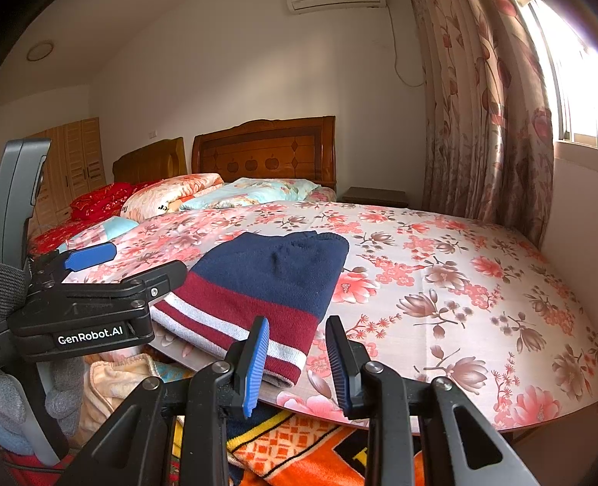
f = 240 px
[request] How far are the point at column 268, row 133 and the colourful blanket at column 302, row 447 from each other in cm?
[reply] Estimated: 213.4 cm.
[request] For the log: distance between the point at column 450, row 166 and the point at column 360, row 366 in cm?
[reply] roughly 122.7 cm
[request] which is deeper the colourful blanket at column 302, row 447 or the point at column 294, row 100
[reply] The point at column 294, row 100 is the more distant one.
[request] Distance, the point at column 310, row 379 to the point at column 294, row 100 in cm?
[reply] ~214.4 cm
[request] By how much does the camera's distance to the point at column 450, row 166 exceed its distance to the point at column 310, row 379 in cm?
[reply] Something like 76.8 cm.
